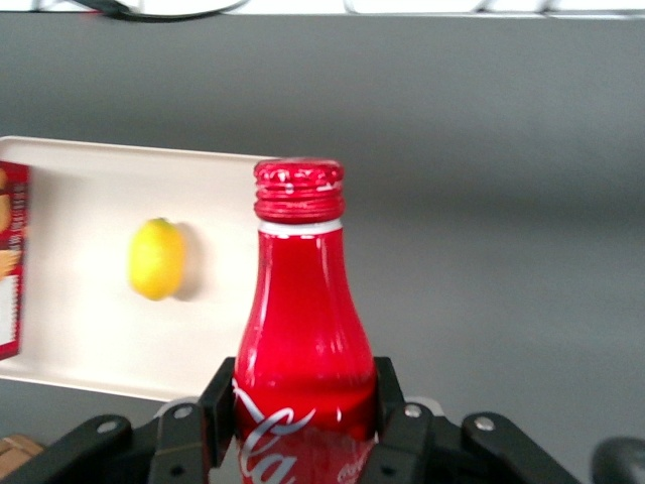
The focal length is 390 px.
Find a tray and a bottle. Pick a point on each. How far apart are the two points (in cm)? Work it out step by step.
Tray: pixel (97, 337), depth ≈ 42.2 cm
Bottle: pixel (305, 372), depth ≈ 11.4 cm
Offset in the image plane ≈ 25.4 cm
Depth offset = 42.2 - 11.4 = 30.8 cm
Total distance = sqrt(offset in the image plane^2 + depth offset^2) = sqrt(25.4^2 + 30.8^2) = 39.9 cm
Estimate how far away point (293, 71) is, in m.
0.402
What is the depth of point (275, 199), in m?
0.112
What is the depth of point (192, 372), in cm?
41.2
